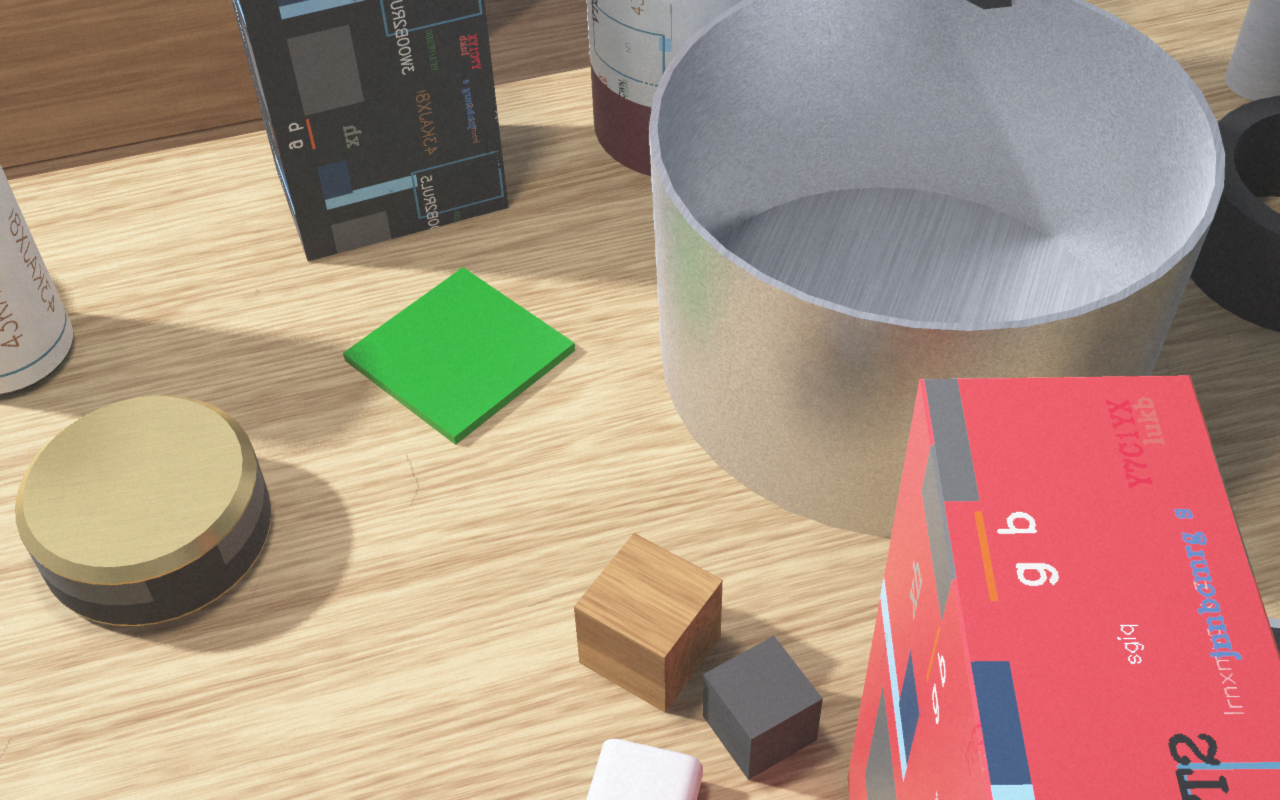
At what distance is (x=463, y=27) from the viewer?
23.57 inches

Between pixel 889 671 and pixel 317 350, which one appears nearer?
pixel 889 671

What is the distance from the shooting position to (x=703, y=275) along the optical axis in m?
0.508

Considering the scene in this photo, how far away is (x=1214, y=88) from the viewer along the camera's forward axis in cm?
72.3

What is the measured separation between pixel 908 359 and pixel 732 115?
17.7cm

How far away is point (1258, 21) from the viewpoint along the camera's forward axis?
0.689m

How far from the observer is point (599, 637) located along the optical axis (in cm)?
49.9

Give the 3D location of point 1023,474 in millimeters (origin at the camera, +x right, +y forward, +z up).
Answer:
(82, 323, -16)

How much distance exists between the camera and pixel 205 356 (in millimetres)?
621

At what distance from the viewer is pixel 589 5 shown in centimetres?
65.3

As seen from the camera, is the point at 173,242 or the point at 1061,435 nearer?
the point at 1061,435

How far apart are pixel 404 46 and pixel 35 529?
0.758ft

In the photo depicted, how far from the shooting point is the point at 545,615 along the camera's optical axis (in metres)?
0.535

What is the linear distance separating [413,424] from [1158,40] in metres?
0.425

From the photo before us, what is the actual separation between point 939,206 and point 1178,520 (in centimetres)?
37.0

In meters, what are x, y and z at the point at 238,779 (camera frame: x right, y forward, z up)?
(-0.133, 0.496, -0.125)
